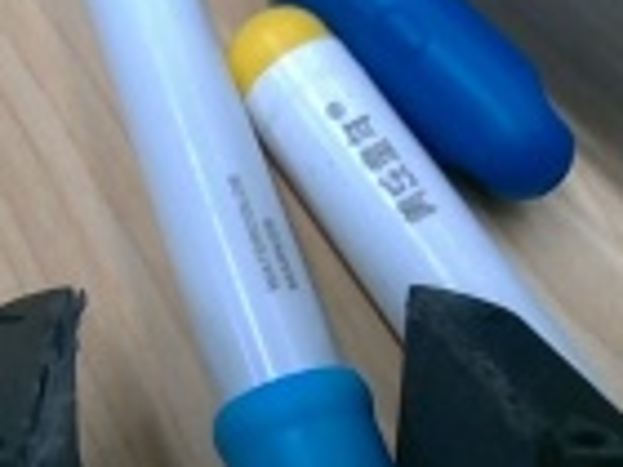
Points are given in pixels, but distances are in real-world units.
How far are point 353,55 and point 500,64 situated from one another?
1.8 cm

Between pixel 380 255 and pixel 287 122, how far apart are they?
0.020 metres

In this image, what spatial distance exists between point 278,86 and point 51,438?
58mm

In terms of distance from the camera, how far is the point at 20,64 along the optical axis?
0.430 ft

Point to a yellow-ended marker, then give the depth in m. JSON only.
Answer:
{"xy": [353, 144], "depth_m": 0.115}

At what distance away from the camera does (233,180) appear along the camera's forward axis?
0.361 feet

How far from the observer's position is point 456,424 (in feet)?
0.256

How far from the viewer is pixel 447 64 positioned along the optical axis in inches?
4.84

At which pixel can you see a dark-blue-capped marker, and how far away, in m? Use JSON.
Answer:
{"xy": [411, 42], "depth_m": 0.124}

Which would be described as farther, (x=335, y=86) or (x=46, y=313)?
(x=335, y=86)

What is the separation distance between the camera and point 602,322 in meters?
0.127

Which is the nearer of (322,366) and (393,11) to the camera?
(322,366)

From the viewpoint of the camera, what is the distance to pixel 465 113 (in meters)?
0.122

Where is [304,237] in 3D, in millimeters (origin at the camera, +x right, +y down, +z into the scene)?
(-1, 1, 125)

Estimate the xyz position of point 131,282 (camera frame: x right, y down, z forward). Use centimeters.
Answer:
(-2.2, 0.6, 11.8)

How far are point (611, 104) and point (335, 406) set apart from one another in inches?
2.73

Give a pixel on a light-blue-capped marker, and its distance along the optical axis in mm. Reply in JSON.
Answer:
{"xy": [198, 184], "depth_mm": 109}

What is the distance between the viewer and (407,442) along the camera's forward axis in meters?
0.086

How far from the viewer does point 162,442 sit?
0.109 m

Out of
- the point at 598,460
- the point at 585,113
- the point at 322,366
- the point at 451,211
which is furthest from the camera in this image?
the point at 585,113
